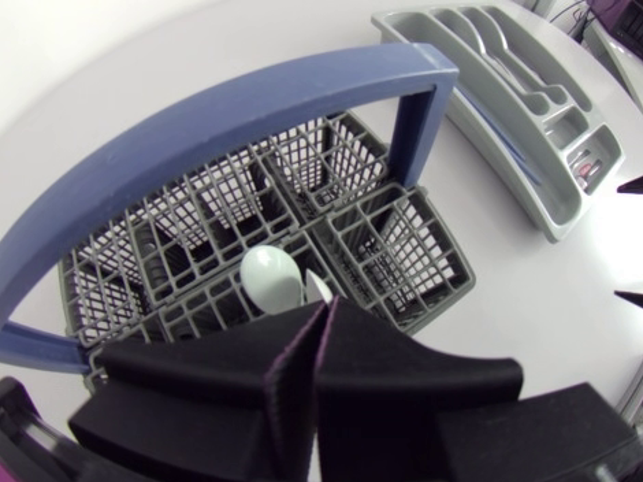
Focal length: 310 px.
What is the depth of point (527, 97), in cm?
35.3
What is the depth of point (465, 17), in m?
0.406
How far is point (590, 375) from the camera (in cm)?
24.4
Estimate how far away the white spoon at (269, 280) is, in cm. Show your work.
Actual size ≈ 2.2 cm
Opposite edges: (246, 292), (298, 266)
Size in pixels = √((298 - 246)² + (292 - 266)²) = 58 px
Distance from the camera = focal length · actual size / size in pixels = 310 · 2.2 / 58 = 11.8 cm
